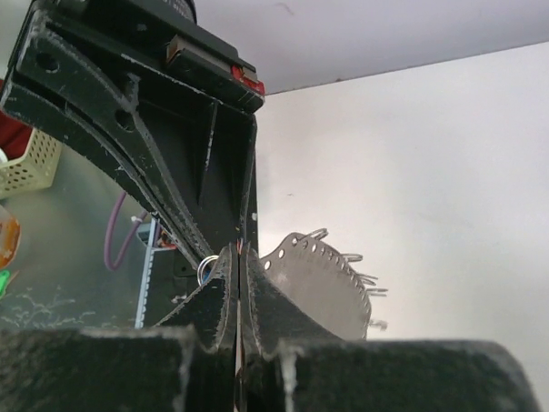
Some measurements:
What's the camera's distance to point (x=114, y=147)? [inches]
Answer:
about 6.2in
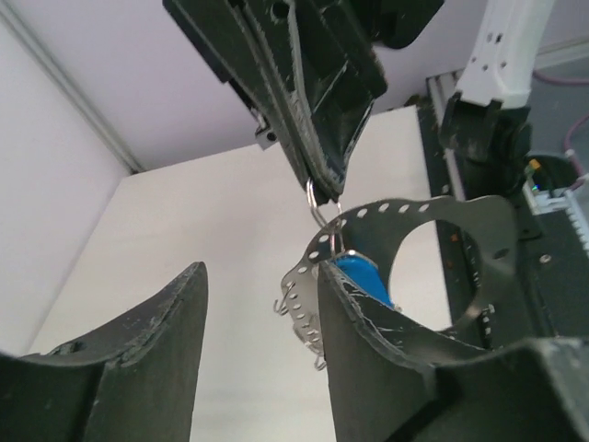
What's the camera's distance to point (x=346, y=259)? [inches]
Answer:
about 6.0in
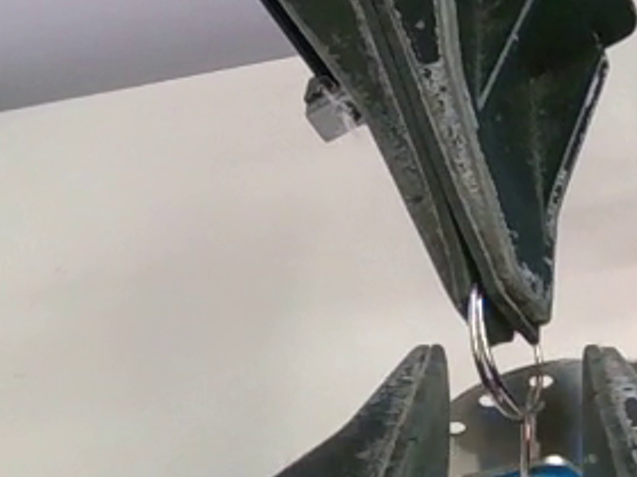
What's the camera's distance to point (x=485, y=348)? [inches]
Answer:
about 6.0in
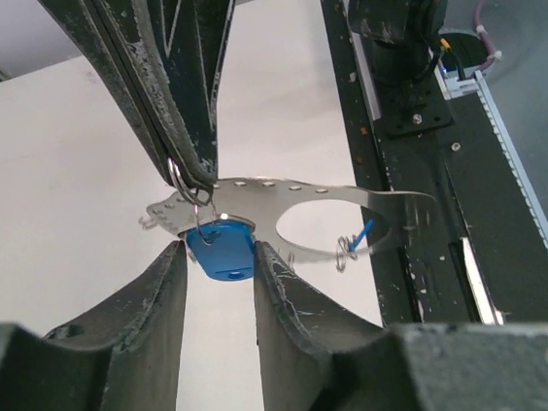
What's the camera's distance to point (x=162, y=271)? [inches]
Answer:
about 4.3in
